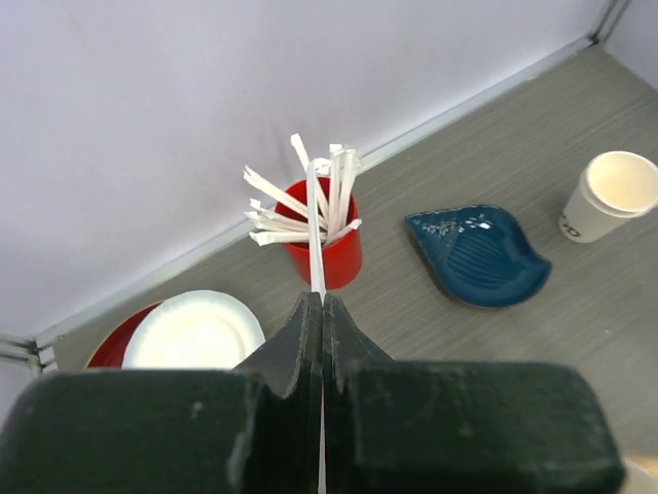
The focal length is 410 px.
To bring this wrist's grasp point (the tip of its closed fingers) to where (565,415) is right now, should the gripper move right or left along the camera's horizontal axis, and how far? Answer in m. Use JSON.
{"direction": "right", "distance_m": 0.022}

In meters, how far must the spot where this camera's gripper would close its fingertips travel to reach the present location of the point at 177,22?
0.38

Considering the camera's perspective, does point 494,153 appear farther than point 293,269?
Yes

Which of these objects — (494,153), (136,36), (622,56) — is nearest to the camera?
(136,36)

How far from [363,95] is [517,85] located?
0.34 metres

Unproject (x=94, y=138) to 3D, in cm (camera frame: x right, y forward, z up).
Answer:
(-26.4, 44.7, 12.4)

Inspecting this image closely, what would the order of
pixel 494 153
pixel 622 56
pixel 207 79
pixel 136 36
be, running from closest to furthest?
pixel 136 36 → pixel 207 79 → pixel 494 153 → pixel 622 56

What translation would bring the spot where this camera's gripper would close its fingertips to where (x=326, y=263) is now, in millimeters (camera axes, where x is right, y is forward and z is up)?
(-1, 383, -1)

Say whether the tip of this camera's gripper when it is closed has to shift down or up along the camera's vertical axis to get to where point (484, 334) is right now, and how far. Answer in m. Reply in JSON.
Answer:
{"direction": "down", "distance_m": 0.103}

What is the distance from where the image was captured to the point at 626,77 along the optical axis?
72.1cm

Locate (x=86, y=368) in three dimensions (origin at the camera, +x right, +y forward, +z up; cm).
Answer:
(-35.8, 58.9, -17.7)

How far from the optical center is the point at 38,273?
1.844 feet

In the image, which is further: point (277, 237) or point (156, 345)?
point (156, 345)

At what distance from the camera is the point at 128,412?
0.104ft

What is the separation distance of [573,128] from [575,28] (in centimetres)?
21.6

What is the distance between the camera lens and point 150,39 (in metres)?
0.40

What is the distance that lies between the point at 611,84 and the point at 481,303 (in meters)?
0.50

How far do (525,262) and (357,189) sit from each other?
11.34 inches

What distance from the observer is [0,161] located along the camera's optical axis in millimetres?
415

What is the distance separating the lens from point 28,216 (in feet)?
1.58

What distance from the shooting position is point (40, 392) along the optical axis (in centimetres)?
3.3

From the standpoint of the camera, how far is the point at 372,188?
2.260ft

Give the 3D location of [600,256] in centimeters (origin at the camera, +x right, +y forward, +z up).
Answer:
(40.4, 59.6, -1.1)

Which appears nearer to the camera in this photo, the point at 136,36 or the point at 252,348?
the point at 136,36

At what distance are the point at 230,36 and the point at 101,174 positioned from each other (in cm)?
22.7

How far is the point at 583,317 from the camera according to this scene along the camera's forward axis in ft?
1.85

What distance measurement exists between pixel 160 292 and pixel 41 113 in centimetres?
33.2
